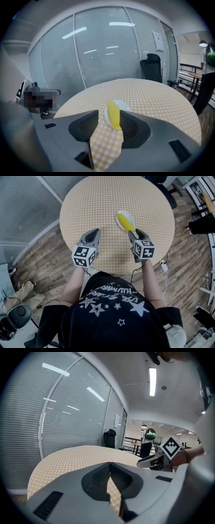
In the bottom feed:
Question: For the log: distance between pixel (86, 459) and pixel (114, 434)? Report lengths in meters. A rough figure will do.
Answer: Going straight from pixel (86, 459) to pixel (114, 434) covers 1.0 m.

Question: Is pixel (86, 459) more distant from the camera than 0.7 m? Answer yes or no.
Answer: No

Question: I want to know how far pixel (138, 439) is from pixel (123, 443). Report lengths in meters. A rough figure will do.
Answer: The direct distance between pixel (138, 439) and pixel (123, 443) works out to 0.9 m.

